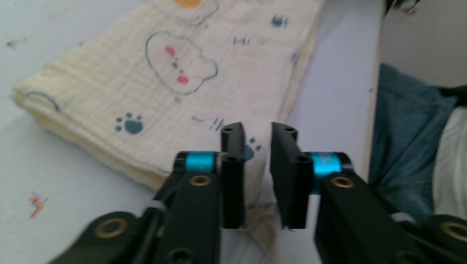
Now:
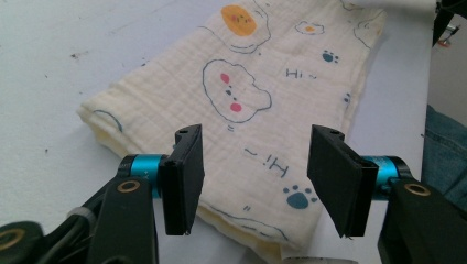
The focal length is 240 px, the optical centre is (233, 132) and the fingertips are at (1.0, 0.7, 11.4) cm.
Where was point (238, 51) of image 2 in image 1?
[184, 24]
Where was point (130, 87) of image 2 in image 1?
[66, 67]
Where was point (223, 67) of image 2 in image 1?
[167, 40]
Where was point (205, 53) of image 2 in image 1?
[147, 26]
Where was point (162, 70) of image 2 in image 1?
[101, 47]
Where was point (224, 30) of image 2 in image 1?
[168, 3]
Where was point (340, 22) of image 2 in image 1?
out of view
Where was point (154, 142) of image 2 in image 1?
[95, 117]
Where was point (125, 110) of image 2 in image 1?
[61, 90]
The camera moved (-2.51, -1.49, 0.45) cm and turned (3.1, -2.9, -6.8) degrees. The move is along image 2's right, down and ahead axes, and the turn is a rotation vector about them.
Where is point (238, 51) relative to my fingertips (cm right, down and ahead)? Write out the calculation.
Match in image 1: (184, 24)
Lens distortion: small
Corrected for the turn = (184, 24) rotated by (-3.1, 2.9, 6.8) degrees = (209, 36)
Parallax in x = 209 − 238 = -29 px
Pixels from centre = 209 − 233 = -24 px
Depth = (focal length × move right − pixels from centre × move ahead) / parallax = (240 × (-2.51) − (-24) × 0.45) / (-29) = (-602.4 − (-10.8)) / (-29) = -591.6 / (-29) = 20.4 cm
Right of the camera = (x − centre x) × depth / focal length = (238 − 233) × 20.4 / 240 = 0.4 cm
Down from the camera = (y − centre y) × depth / focal length = (51 − 132) × 20.4 / 240 = -6.9 cm
From the fingertips = (right, down, depth) − fingertips = (0.4, -6.9, 20.4) − (1.0, 0.7, 11.4) = (-0.6, -7.6, 9.0) cm
Would the fingertips close on that exact spot? no
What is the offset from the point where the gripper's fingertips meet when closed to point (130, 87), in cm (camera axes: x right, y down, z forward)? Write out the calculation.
Match in image 1: (66, 67)
Lens distortion: small
Corrected for the turn = (66, 67) rotated by (-3.1, 2.9, 6.8) degrees = (93, 65)
Parallax in x = 93 − 130 = -37 px
Pixels from centre = 93 − 233 = -140 px
Depth = (focal length × move right − pixels from centre × move ahead) / parallax = (240 × (-2.51) − (-140) × 0.45) / (-37) = (-602.4 − (-63)) / (-37) = -539.4 / (-37) = 14.6 cm
Right of the camera = (x − centre x) × depth / focal length = (130 − 233) × 14.6 / 240 = -6.3 cm
Down from the camera = (y − centre y) × depth / focal length = (87 − 132) × 14.6 / 240 = -2.7 cm
From the fingertips = (right, down, depth) − fingertips = (-6.3, -2.7, 14.6) − (1.0, 0.7, 11.4) = (-7.3, -3.4, 3.2) cm
Would the fingertips close on that exact spot? no
